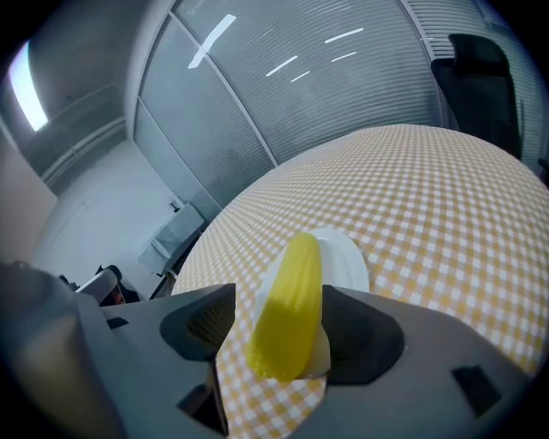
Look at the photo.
Pick the farther one: the point at 169,279 or the plate near 349,261. Answer in JSON.
=> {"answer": "point at 169,279"}
camera distance: the point at 238,102 less than the point at 222,276? Answer in JSON.
=> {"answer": false}
Taking the point at 345,270 as the closer one, how much farther is the point at 310,224 in centimeters? Answer in JSON.
=> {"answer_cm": 10.2}
